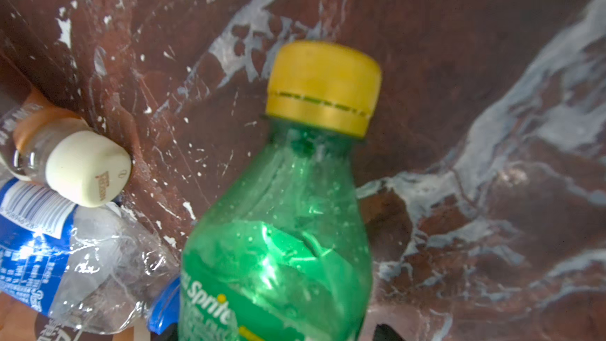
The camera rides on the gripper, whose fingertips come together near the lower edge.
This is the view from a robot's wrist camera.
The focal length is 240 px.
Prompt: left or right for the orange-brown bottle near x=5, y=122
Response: Left.

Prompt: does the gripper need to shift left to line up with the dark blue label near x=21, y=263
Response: Yes.

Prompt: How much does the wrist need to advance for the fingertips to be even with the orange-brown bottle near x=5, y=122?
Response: About 4.3 cm.

